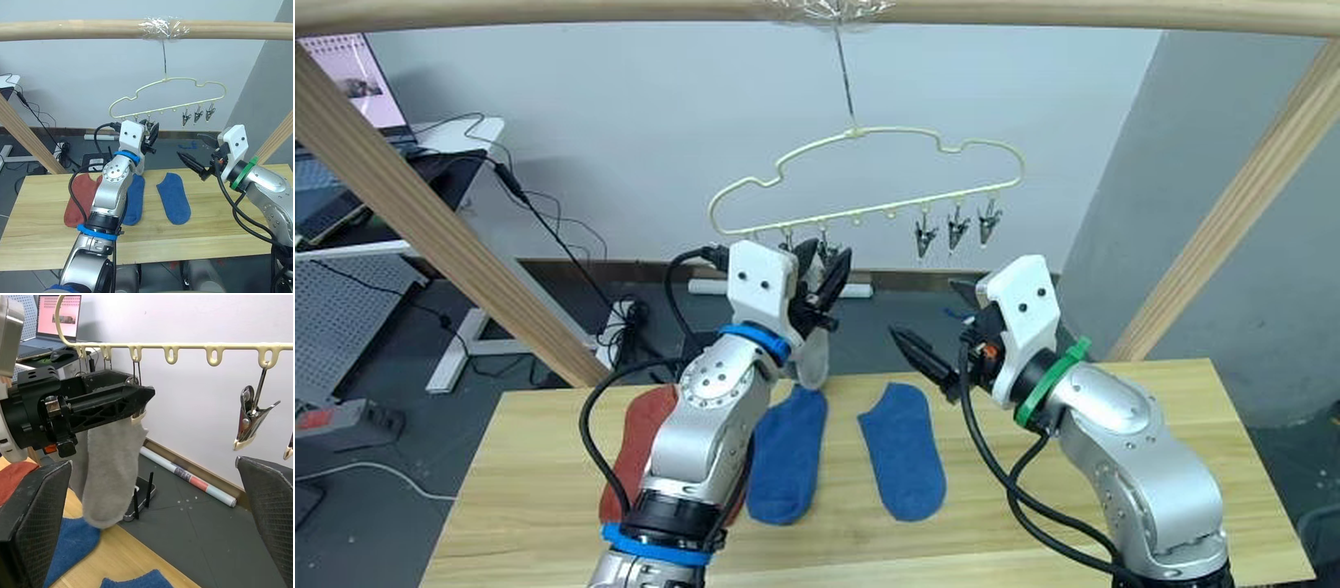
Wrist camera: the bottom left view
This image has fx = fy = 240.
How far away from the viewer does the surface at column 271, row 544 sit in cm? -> 8.2 centimetres
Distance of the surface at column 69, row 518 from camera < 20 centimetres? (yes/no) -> no
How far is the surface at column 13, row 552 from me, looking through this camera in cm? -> 5.7 centimetres
